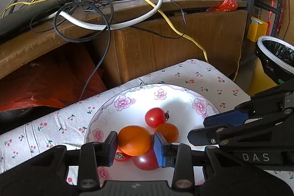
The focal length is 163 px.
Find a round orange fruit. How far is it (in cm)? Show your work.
Location: (133, 140)
Opposite edges: (134, 125), (134, 156)
Apparent span = 156 − 125 = 31 px
Actual span ≈ 3.0 cm
Depth = focal length × actual span ÷ apparent span = 163 × 3.0 ÷ 31 = 15.8 cm
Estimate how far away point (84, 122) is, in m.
0.244
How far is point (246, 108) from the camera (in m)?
0.142
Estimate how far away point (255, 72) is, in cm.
47.3
